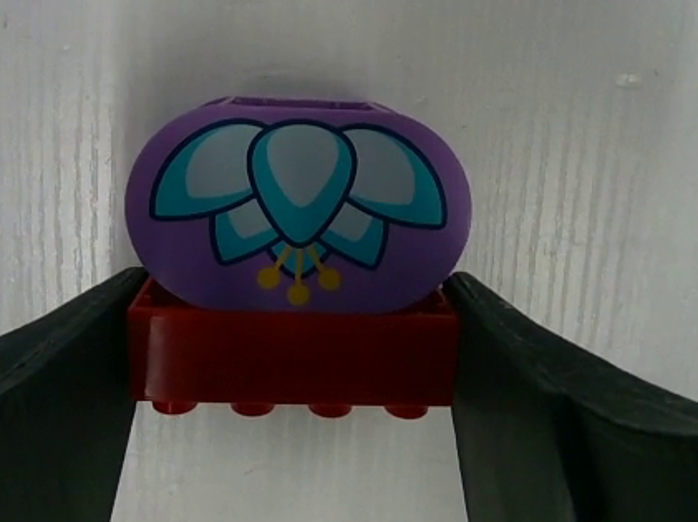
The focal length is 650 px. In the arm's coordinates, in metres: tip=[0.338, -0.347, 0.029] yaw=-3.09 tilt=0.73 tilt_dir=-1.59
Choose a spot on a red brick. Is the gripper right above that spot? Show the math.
Red brick: pixel (290, 363)
Spot straight below the gripper: (292, 286)
Gap right in the image ≈ -0.001 m
Gap up in the image ≈ -0.007 m
Image right, in the arm's axes = (cos(yaw), sin(yaw)) = (cos(-3.09), sin(-3.09)) = (-0.999, -0.052)
Image up, in the arm's axes = (-sin(yaw), cos(yaw)) = (0.052, -0.999)
Move = gap right × image right + gap up × image up = -0.001 × (-0.999, -0.052) + (-0.007) × (0.052, -0.999) = (0.001, 0.007) m
Goal = tip + move = (0.338, -0.347) + (0.001, 0.007) = (0.339, -0.340) m
Length of the move = √(0.001² + 0.007²) = 0.007 m
Lined up (within 0.02 m)? 0.007 < 0.02, so yes
